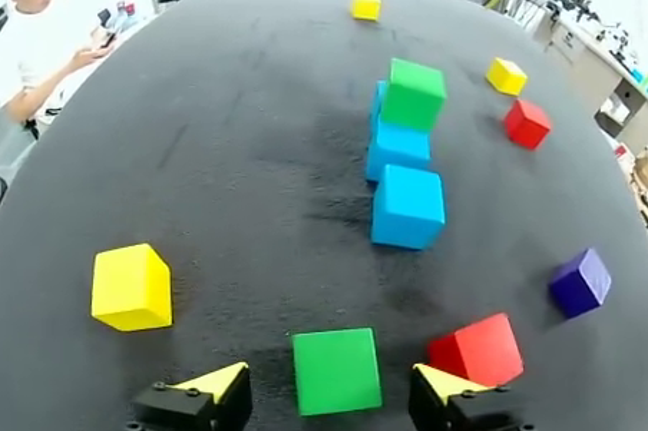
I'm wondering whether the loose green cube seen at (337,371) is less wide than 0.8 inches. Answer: No.
